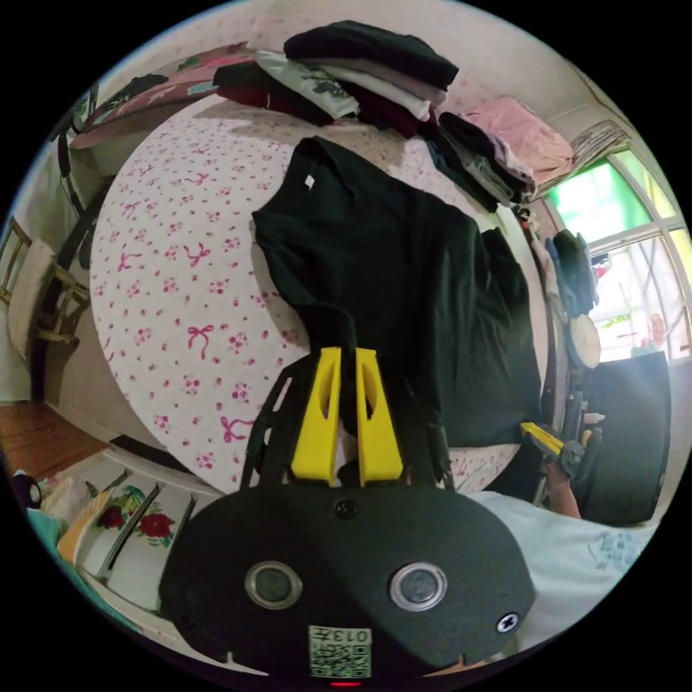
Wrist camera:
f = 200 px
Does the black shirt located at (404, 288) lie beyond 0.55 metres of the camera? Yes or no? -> No
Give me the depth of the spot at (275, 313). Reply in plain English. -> The range from the camera to the spot at (275, 313) is 0.179 metres.
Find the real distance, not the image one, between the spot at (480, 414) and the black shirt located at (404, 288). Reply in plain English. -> Measured point to point, the spot at (480, 414) and the black shirt located at (404, 288) are 0.229 metres apart.
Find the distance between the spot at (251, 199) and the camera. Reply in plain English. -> The distance from the camera to the spot at (251, 199) is 0.177 metres.
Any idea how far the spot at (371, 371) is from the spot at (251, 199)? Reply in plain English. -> The real-world distance between the spot at (371, 371) and the spot at (251, 199) is approximately 0.234 metres.
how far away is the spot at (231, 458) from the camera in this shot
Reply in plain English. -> The distance between the lens and the spot at (231, 458) is 0.148 metres.
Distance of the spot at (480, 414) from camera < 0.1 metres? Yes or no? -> No
